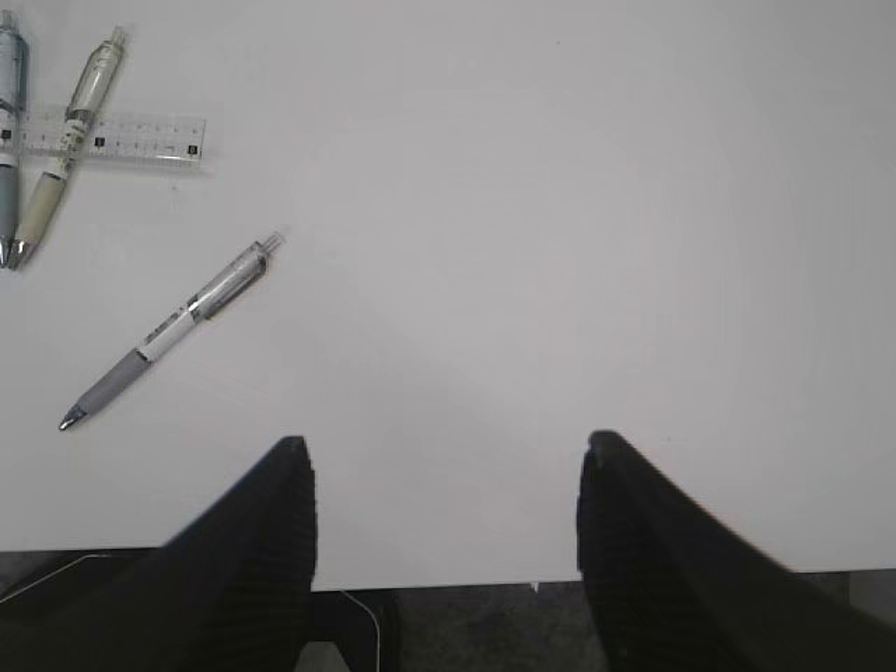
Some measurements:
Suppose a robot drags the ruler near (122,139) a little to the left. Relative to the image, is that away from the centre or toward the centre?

away from the centre

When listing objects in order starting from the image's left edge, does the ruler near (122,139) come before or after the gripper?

before

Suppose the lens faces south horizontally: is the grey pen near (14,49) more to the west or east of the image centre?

east

